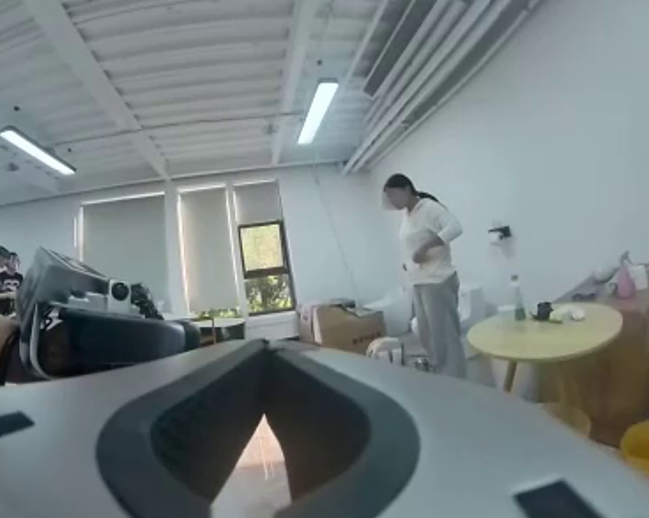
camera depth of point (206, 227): 379.4 centimetres
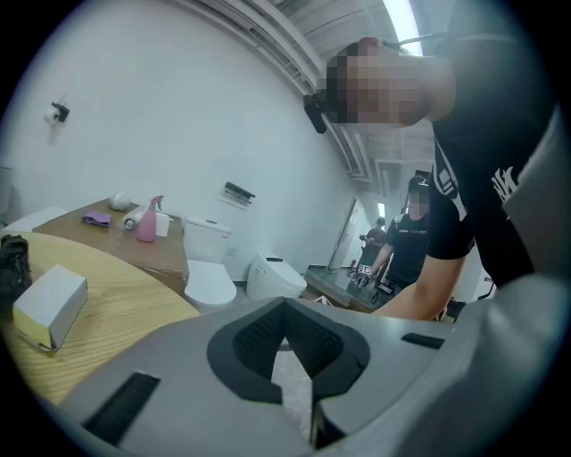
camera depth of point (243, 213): 132.7 centimetres
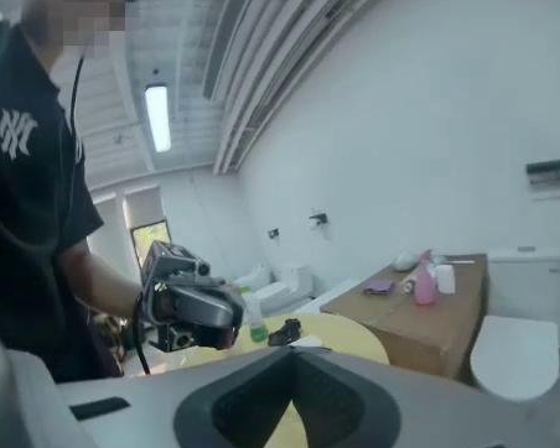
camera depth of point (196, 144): 282.4 centimetres
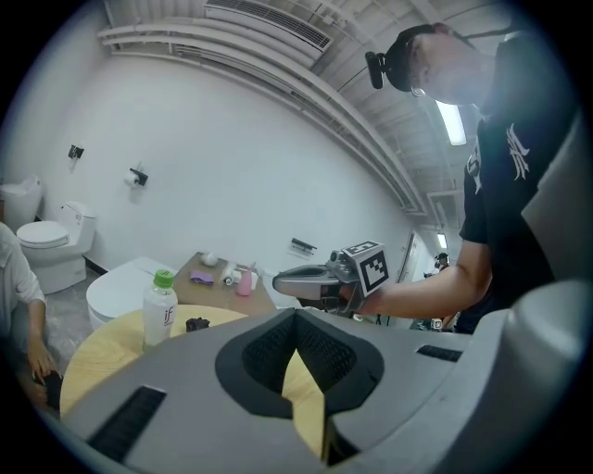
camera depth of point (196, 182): 103.1 centimetres
